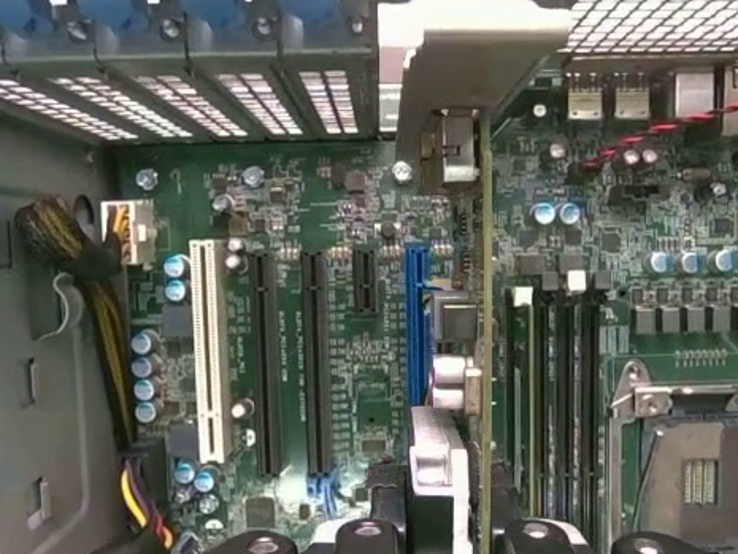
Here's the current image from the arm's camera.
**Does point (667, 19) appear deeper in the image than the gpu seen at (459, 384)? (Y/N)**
Y

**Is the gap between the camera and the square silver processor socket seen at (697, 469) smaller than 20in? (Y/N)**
Y

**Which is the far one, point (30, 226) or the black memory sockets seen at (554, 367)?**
the black memory sockets seen at (554, 367)

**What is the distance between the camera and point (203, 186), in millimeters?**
about 250mm

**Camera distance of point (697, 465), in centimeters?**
about 24.8cm

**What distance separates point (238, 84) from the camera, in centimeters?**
about 16.5cm

